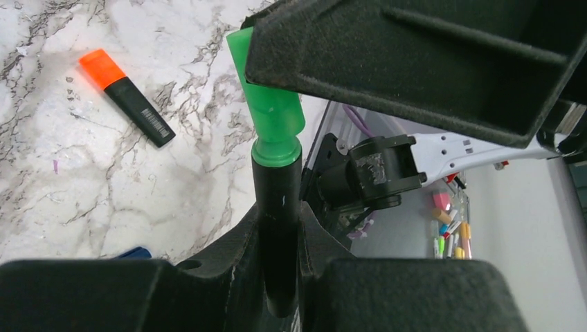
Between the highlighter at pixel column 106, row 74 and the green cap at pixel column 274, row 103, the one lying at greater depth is the highlighter.
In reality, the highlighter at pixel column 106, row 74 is 25 mm wide.
